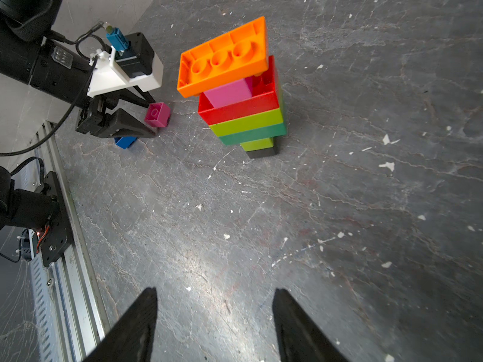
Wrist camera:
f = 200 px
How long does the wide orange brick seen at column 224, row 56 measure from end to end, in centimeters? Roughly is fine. 6
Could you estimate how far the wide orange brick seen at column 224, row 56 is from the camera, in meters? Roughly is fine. 0.14
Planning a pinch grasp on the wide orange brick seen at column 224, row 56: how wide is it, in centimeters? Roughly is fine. 3
